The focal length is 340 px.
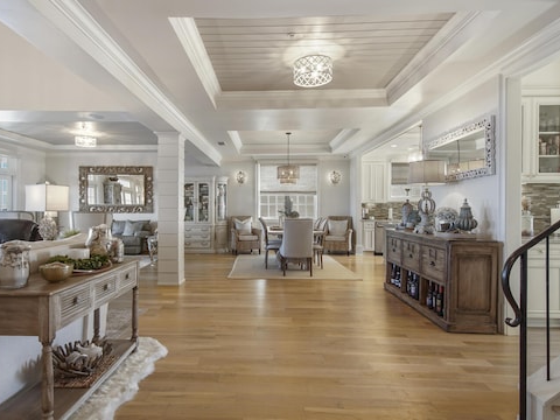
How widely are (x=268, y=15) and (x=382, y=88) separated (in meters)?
2.62

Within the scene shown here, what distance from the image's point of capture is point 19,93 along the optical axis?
4.17 metres

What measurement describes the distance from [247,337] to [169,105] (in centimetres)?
306

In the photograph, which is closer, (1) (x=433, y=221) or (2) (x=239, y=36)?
(2) (x=239, y=36)

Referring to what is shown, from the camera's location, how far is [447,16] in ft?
9.66

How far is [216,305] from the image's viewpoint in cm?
410

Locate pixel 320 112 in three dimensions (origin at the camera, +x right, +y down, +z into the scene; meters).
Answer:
(0.54, -1.36, 4.81)

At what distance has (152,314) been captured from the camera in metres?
3.68

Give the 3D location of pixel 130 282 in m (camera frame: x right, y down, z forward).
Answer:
(-1.18, 0.57, 2.57)

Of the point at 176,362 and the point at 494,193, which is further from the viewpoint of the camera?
the point at 494,193

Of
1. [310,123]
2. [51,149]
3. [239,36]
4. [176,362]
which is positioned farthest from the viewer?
[51,149]

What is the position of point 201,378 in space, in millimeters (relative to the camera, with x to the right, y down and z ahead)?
(-555, 1177, 2337)

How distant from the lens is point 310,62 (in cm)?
344

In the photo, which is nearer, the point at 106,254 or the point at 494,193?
the point at 106,254

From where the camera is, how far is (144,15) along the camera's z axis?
2.30 m

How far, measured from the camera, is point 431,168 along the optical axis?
4080 millimetres

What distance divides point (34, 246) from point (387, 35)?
11.1ft

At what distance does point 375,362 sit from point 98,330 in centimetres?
220

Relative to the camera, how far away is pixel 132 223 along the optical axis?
808 cm

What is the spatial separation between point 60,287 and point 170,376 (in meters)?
1.13

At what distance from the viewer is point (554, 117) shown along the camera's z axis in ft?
12.3

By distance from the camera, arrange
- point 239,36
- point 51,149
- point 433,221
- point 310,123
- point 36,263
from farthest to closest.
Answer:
1. point 51,149
2. point 310,123
3. point 433,221
4. point 239,36
5. point 36,263

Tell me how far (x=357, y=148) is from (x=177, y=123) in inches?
184
